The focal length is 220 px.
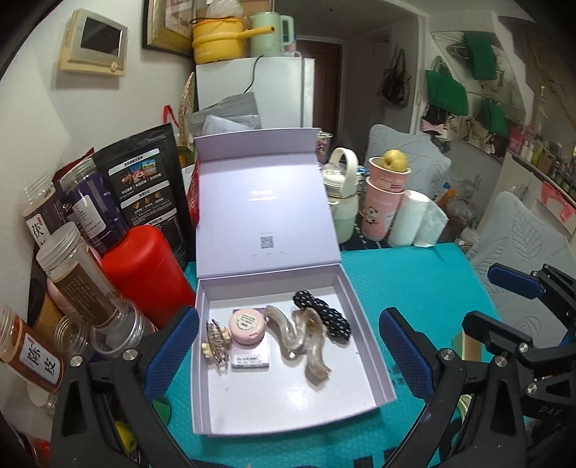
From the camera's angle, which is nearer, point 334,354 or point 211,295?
point 334,354

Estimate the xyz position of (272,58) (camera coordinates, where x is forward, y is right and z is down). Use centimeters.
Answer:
(67.4, -6.0, -76.5)

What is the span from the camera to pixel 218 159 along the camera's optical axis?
1.249 feet

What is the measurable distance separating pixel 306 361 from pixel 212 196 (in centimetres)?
29.7

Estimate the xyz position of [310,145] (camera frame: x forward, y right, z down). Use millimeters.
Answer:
(390, 46, -188)

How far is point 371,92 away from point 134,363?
302.0 centimetres

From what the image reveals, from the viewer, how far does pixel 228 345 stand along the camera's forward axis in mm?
271

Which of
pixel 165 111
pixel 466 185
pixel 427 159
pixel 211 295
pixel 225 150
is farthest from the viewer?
pixel 466 185

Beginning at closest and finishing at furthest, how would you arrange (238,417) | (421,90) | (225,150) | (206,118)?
1. (238,417)
2. (225,150)
3. (206,118)
4. (421,90)

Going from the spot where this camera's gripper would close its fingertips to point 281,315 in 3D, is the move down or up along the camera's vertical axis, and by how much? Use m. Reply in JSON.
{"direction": "down", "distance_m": 0.062}

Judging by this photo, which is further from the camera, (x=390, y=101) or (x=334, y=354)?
(x=390, y=101)

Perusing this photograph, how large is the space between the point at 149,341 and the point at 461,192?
2.264 metres

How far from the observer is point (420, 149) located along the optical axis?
598 mm

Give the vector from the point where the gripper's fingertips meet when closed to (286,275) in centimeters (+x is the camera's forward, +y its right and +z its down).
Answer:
(20.3, 0.0, 1.4)

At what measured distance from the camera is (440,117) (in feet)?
4.253

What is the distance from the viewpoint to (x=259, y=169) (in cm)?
38.0

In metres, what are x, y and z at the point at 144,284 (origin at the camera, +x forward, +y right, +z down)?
(0.222, -0.170, 0.048)

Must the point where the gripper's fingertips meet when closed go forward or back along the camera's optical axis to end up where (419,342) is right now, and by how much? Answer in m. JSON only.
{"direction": "back", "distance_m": 0.058}

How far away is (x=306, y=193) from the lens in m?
0.370

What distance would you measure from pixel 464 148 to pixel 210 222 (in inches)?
92.64

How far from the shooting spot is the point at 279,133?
0.357 metres

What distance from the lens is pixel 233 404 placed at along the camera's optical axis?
0.219 metres

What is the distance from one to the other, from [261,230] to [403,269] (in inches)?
11.13

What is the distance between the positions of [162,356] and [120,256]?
8.32 inches

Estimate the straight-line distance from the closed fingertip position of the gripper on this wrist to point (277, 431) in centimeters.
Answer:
15.4

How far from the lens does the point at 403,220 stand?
0.421 meters

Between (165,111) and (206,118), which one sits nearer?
(206,118)
